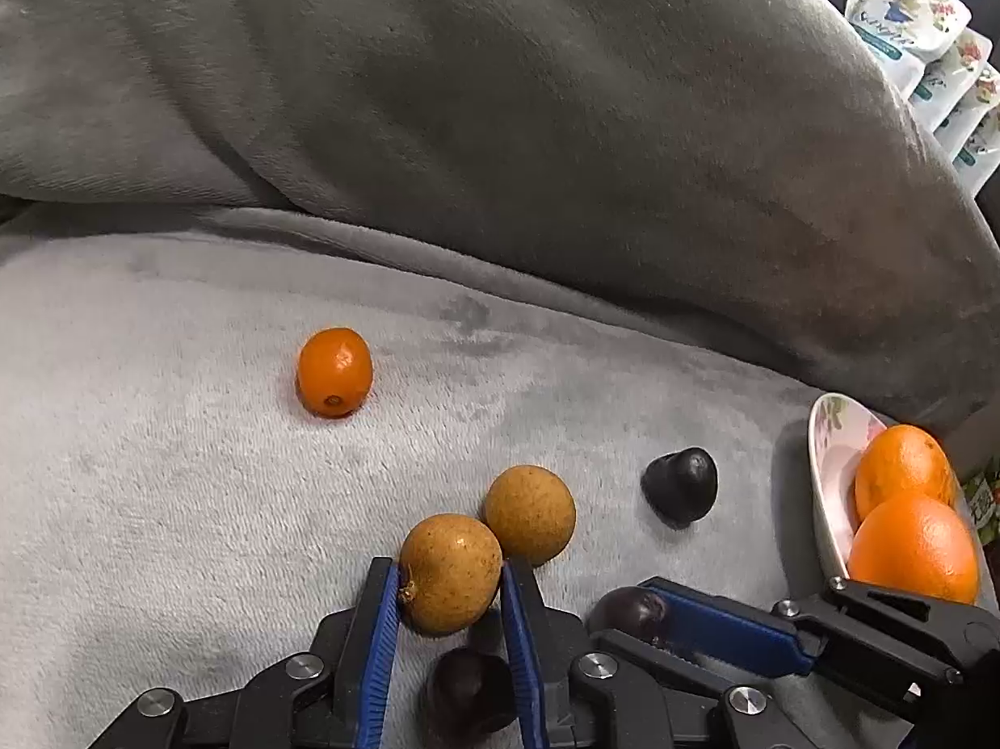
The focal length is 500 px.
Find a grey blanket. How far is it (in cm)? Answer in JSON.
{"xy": [81, 492], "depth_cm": 10.9}
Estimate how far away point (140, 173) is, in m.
0.149
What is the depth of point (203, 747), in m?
0.063
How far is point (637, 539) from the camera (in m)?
0.158
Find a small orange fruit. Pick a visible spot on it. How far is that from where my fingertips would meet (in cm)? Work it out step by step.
Where the fingertips would meet: at (450, 573), depth: about 13.1 cm
Small orange fruit: at (332, 379), depth: about 14.2 cm
Forward = object depth - fingertip depth = 14.2 - 13.1 = 1.1 cm
Right of the fingertips: about -3.4 cm
Down from the fingertips: about -5.4 cm
Distance = sqrt(forward^2 + right^2 + down^2) = sqrt(1.1^2 + (-3.4)^2 + (-5.4)^2) = 6.5 cm
